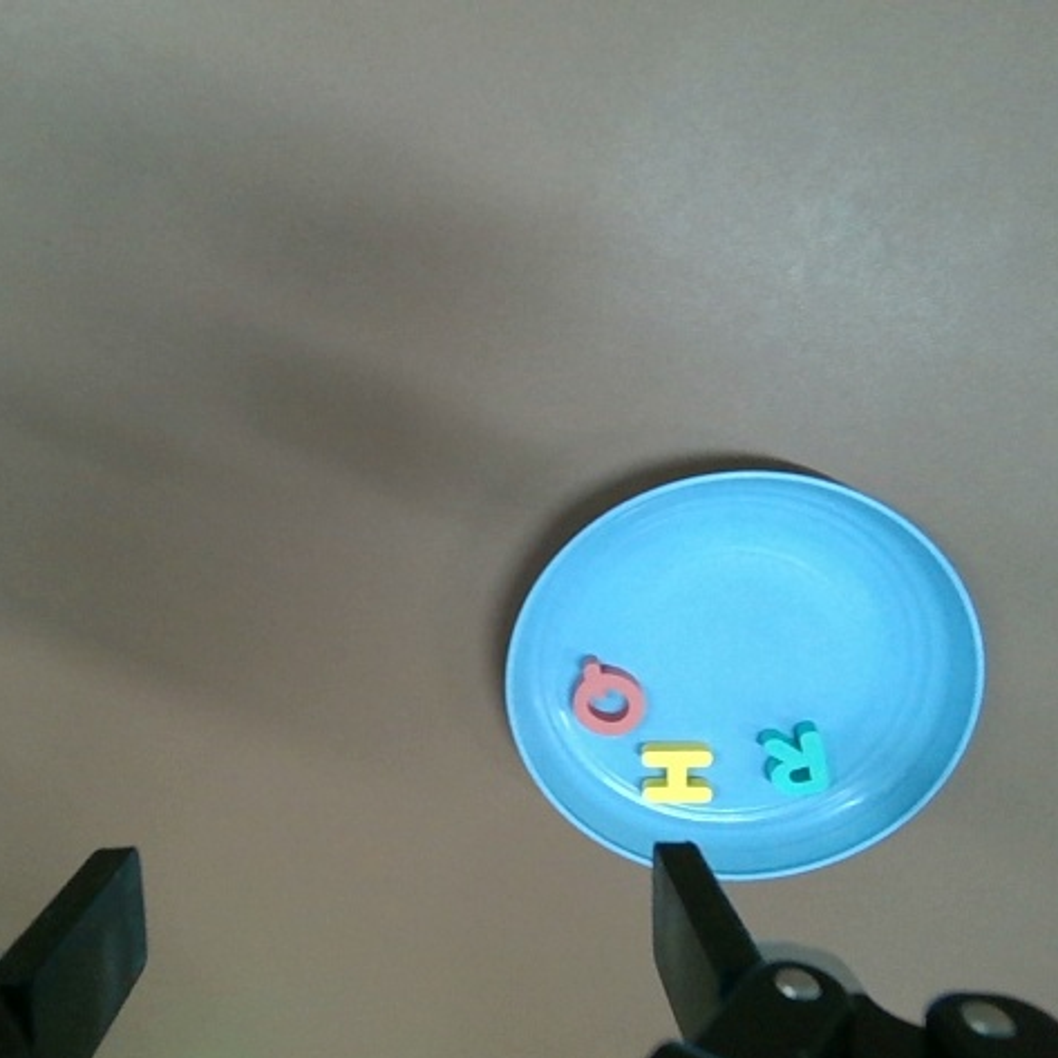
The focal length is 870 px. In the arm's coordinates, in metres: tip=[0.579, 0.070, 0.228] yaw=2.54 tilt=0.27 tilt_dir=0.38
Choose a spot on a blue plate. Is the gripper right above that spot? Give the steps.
Blue plate: at (748, 654)
Where the gripper would land: (505, 505)
Error right in the picture ≈ 0.109 m
Error up in the picture ≈ -0.063 m
Picture right, in the arm's axes = (cos(yaw), sin(yaw)) = (cos(2.54), sin(2.54)) = (-0.824, 0.566)
Picture up, in the arm's axes = (-sin(yaw), cos(yaw)) = (-0.566, -0.824)
Move = error right × picture right + error up × picture up = 0.109 × (-0.824, 0.566) + (-0.063) × (-0.566, -0.824) = (-0.054, 0.114) m
Target = tip + move = (0.579, 0.070) + (-0.054, 0.114) = (0.525, 0.184) m
Distance to move = √((-0.054)² + 0.114²) = 0.126 m
Lined up (within 0.02 m)? 0.126 ≥ 0.02, so no
